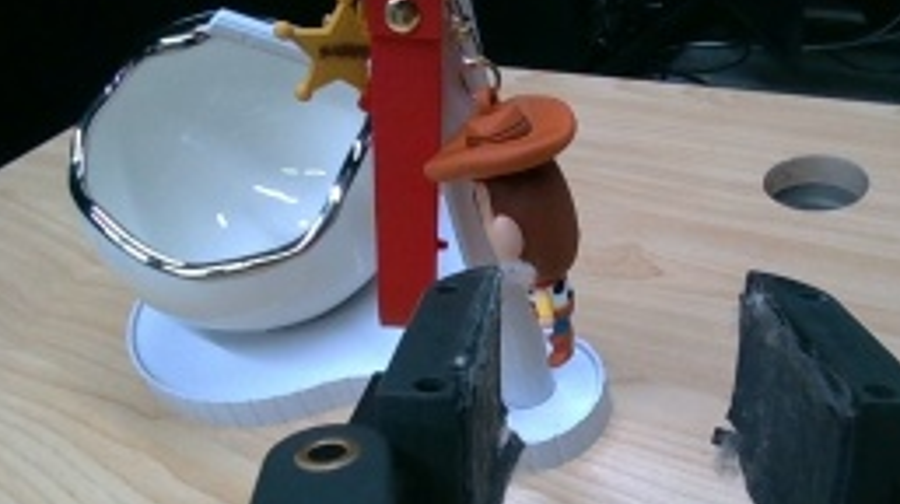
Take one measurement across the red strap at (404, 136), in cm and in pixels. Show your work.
Physical size ≈ 1.6 cm
Edge pixels: (372, 136), (439, 136)
Size in the image = 439 - 372 = 67 px
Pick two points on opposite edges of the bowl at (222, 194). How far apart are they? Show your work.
Physical size ≈ 13.1 cm
Edge pixels: (122, 70), (347, 295)
Size in the image = √((347 - 122)² + (295 - 70)²) = 318 px
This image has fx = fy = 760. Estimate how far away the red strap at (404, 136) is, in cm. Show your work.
Depth = focal length × physical size / size in the image = 760 × 1.6 / 67 = 18.1 cm
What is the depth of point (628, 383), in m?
0.295
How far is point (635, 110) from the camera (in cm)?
45.7
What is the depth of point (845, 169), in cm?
38.5
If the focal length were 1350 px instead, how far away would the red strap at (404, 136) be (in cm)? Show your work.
Depth = focal length × physical size / size in the image = 1350 × 1.6 / 67 = 32.2 cm
